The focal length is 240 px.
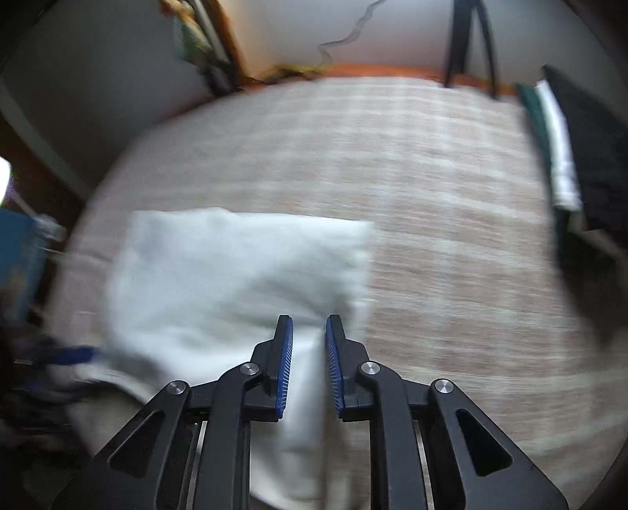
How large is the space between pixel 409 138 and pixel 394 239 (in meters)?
0.12

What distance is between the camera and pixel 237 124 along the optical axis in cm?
27.0

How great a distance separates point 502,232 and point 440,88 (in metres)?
0.22

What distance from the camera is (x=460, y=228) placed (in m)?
0.18

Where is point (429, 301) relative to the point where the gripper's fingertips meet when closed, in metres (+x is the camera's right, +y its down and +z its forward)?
(0.088, -0.007, 0.037)

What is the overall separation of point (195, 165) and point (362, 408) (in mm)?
313

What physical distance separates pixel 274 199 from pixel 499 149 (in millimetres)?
259

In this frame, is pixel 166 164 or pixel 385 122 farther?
pixel 166 164

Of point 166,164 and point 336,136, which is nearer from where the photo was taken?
point 336,136

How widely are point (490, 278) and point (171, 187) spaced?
1.228 feet

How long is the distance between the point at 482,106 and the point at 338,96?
7.77 inches

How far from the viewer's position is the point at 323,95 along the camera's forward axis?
257 millimetres

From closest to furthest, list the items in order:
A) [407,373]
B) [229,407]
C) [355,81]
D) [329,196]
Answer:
1. [229,407]
2. [407,373]
3. [329,196]
4. [355,81]

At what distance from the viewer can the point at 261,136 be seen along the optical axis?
24.8cm

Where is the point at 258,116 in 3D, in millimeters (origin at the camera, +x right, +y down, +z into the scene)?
(-73, -193, 267)

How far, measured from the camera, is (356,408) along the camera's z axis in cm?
6.8

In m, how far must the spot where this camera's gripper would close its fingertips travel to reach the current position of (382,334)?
0.06

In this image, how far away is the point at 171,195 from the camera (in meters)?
0.26

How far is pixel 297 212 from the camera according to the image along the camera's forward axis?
0.681 feet

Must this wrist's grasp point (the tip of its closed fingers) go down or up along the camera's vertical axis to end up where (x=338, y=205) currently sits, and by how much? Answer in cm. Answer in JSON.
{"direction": "up", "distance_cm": 8.6}

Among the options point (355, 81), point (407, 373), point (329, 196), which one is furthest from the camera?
point (355, 81)

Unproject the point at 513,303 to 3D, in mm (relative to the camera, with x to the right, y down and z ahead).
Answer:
(171, 35, 148)

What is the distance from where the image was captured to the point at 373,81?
251 millimetres

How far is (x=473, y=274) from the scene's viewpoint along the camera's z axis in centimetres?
16.5

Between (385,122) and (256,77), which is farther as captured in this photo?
(256,77)

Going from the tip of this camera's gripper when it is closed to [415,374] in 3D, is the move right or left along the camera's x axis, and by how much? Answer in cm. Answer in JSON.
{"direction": "right", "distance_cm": 7.6}

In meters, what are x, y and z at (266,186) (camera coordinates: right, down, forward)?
(-0.046, -0.075, 0.223)
